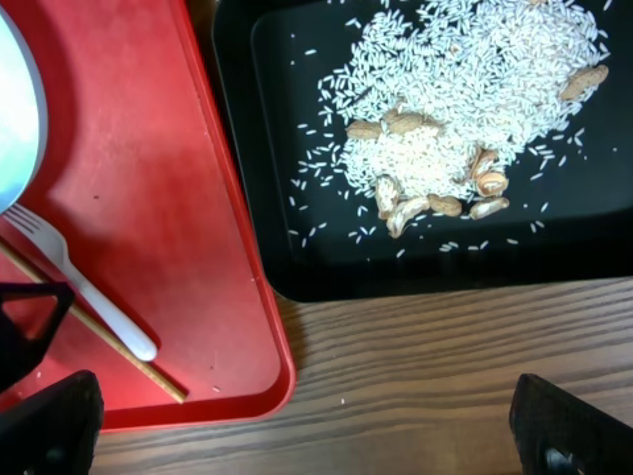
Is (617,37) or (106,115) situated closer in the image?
(617,37)

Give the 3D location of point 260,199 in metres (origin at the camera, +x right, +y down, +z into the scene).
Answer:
(-0.036, -0.024, 0.276)

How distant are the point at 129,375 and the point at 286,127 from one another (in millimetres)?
255

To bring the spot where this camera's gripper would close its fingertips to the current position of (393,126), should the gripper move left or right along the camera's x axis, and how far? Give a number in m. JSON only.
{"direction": "right", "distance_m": 0.050}

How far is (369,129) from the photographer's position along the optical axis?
0.27 m

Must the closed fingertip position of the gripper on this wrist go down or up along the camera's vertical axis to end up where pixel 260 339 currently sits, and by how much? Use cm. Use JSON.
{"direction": "down", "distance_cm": 4.5}

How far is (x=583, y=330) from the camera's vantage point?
292 mm

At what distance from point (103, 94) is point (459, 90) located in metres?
0.23

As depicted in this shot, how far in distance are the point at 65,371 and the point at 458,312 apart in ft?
1.12

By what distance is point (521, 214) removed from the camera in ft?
0.89

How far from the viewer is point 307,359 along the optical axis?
0.33 meters

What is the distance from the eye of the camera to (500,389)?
0.32 meters

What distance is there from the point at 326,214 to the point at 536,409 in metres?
0.21

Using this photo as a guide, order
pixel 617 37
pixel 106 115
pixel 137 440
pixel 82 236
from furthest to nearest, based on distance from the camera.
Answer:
1. pixel 137 440
2. pixel 82 236
3. pixel 106 115
4. pixel 617 37

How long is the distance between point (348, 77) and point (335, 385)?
228mm

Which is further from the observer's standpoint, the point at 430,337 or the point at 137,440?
the point at 137,440

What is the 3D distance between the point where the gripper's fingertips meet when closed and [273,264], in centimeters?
19.4

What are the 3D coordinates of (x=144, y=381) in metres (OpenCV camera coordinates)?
(-0.149, 0.125, 0.367)

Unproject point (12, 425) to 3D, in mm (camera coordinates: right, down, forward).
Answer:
(-49, 30, 67)

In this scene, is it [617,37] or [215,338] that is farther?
[215,338]

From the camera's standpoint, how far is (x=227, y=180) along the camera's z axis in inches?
11.51

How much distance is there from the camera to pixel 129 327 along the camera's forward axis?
342 mm

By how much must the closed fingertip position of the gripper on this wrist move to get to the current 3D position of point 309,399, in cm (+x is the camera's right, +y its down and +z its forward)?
(-0.3, 9.6, 25.1)

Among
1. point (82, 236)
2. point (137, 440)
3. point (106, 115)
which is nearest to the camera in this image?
point (106, 115)

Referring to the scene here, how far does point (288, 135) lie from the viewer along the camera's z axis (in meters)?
0.28

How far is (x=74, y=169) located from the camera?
0.31m

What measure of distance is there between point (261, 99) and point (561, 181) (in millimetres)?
192
